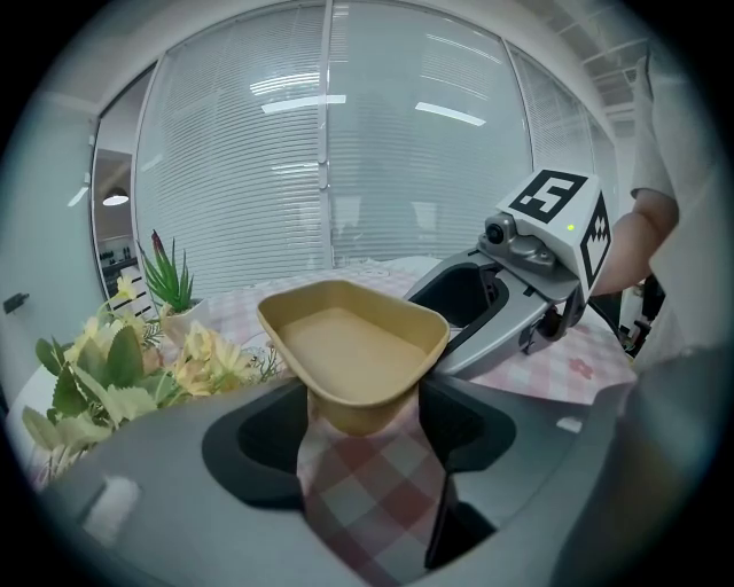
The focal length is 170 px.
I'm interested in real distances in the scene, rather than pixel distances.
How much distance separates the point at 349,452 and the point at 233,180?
0.877 meters

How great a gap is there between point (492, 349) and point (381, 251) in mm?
637

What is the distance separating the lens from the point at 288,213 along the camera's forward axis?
0.595 m

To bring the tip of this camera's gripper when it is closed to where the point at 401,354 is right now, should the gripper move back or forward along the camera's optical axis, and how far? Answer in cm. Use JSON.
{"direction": "forward", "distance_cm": 3.2}

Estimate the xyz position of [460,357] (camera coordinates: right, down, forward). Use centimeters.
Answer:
(5.6, 3.8, 9.3)

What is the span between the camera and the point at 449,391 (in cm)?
6.2

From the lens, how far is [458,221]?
67.7 cm

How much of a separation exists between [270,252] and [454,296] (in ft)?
2.273

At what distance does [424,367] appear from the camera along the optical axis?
90 mm

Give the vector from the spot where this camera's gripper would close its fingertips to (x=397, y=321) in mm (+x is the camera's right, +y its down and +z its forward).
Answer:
(20, -27, 47)

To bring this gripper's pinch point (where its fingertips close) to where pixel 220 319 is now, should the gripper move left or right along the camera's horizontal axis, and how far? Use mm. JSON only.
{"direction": "left", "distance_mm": 234}

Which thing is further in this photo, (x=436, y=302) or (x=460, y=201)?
(x=460, y=201)

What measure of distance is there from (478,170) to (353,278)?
76.4 centimetres

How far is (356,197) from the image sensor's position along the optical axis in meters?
0.605

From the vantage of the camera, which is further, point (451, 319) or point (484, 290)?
point (451, 319)

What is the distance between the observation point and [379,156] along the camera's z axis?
0.555 metres

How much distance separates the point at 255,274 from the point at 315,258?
280 millimetres

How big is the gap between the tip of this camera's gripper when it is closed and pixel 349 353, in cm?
4.3

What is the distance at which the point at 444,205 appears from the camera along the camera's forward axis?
647mm

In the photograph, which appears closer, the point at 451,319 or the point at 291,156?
the point at 451,319

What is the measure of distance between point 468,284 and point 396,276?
0.248 m

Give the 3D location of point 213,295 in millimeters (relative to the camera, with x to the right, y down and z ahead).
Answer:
(-743, 11, 675)

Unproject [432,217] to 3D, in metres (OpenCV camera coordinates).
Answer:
(0.273, -0.316, 0.661)

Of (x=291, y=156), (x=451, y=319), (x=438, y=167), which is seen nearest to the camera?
(x=451, y=319)

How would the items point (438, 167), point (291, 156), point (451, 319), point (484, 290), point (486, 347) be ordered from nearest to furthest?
1. point (486, 347)
2. point (484, 290)
3. point (451, 319)
4. point (291, 156)
5. point (438, 167)

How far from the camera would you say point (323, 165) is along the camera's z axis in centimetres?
54.4

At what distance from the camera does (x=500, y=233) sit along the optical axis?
0.117 metres
